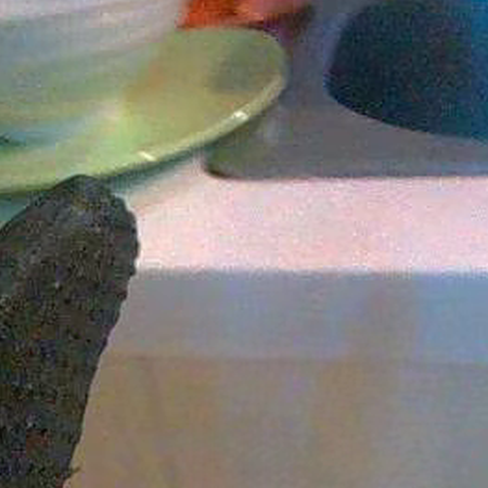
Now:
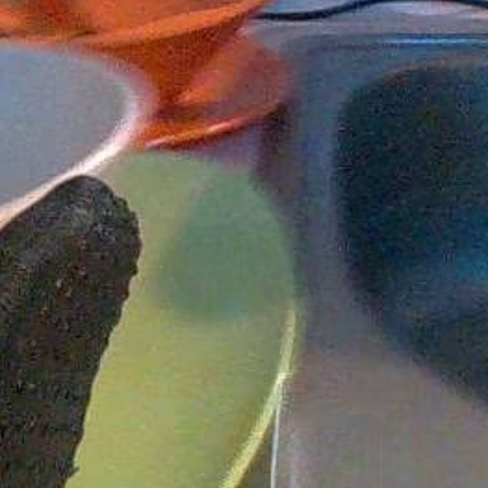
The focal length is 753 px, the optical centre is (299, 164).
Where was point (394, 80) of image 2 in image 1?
out of view
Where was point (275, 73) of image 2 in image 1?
out of view
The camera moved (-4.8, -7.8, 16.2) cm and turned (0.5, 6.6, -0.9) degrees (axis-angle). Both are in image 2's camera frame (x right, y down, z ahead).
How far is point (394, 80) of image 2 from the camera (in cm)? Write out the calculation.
Match in image 1: out of view, so can't triangulate
Depth ≈ 44.7 cm
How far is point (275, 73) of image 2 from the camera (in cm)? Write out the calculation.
Match in image 1: out of view, so can't triangulate
Depth ≈ 40.9 cm
